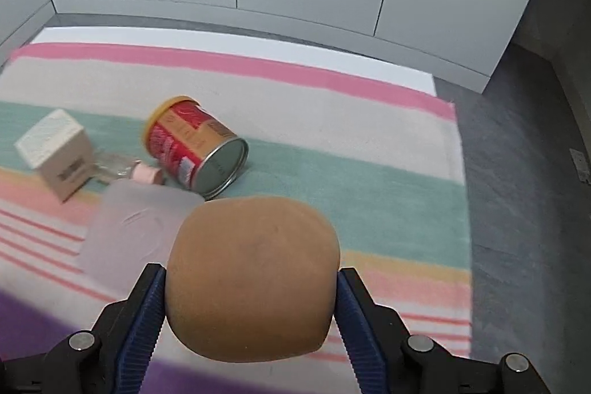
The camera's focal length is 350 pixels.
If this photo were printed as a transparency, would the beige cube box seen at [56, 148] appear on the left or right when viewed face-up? left
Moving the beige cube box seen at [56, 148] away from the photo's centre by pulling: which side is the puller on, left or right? left
